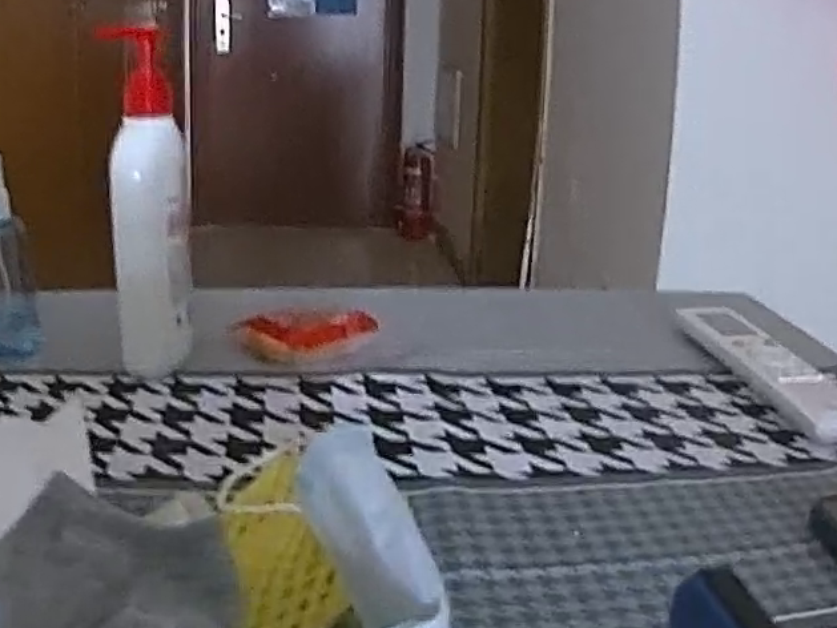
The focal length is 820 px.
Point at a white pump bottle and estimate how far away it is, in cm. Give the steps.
Location: (151, 245)
Edge pixels: (140, 22), (158, 376)
Size in pixels = √((158 − 140)² + (376 − 22)²) = 354 px
Actual size ≈ 20.3 cm
Distance from the camera = focal length × actual size / size in pixels = 820 × 20.3 / 354 = 47.0 cm
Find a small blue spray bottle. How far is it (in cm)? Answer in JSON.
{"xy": [0, 265], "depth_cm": 47.3}
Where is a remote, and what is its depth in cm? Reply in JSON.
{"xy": [776, 365], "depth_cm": 44.4}
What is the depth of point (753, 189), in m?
1.355
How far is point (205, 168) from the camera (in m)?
3.942
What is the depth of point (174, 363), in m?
0.473
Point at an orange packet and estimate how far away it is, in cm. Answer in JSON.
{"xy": [306, 334], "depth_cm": 48.0}
